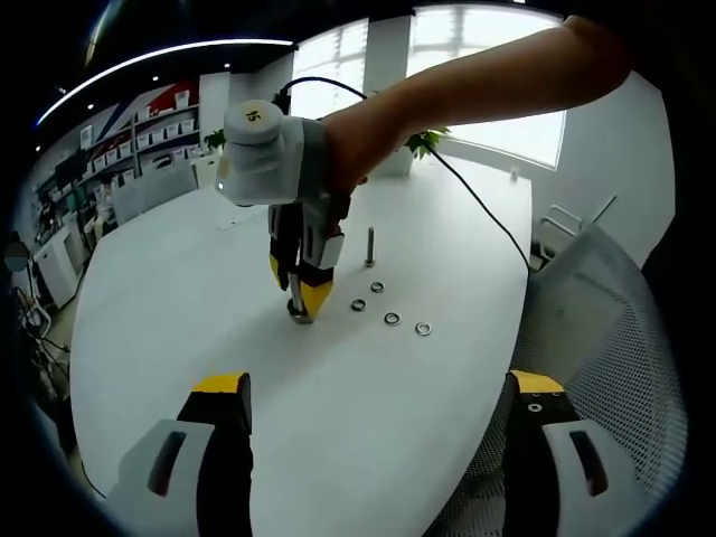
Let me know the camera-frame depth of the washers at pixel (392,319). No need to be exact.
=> ~271 mm.
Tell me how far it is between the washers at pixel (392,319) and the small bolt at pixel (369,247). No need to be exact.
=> ~120 mm.
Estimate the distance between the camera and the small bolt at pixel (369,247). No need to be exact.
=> ~345 mm.
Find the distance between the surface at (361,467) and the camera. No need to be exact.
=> ~136 mm.
